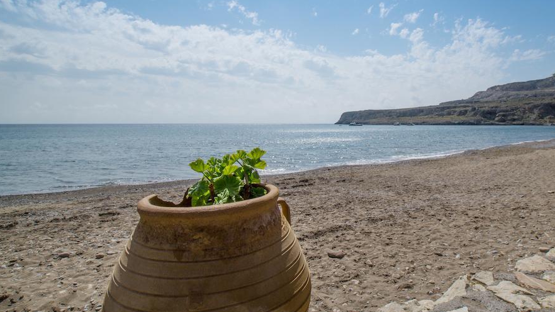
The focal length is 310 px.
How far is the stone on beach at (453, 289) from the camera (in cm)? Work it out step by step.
Edge pixels: (466, 275), (437, 304)
Actual span ≈ 40.7 cm
Span in the image = √((466 − 437)² + (304 − 275)²) = 41 px
Distance from the camera = focal length × actual span / span in the image = 310 × 40.7 / 41 = 307.7 cm
